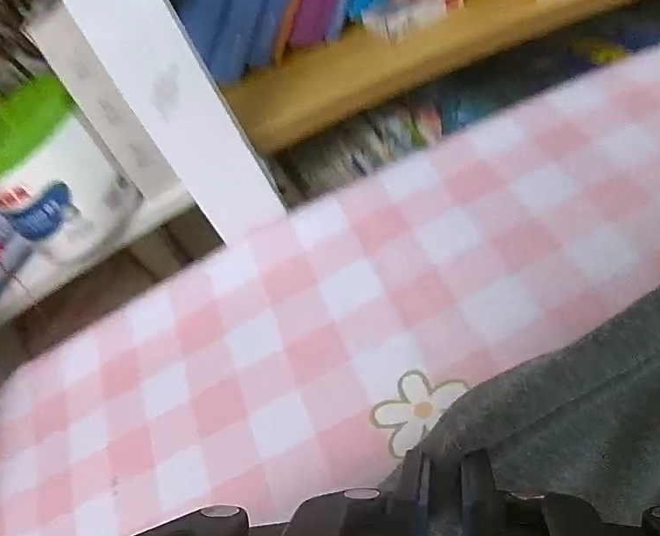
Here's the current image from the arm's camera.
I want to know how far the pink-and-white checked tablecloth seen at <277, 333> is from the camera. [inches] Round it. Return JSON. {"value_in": 12}
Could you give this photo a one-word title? Gingham
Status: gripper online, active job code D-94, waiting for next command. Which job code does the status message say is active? The active job code is D-94.
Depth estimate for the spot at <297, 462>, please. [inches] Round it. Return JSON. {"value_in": 10}
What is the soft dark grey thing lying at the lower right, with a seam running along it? It looks like a piece of dark grey fabric, possibly a garment.
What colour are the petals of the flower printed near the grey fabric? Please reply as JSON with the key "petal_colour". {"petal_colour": "white"}
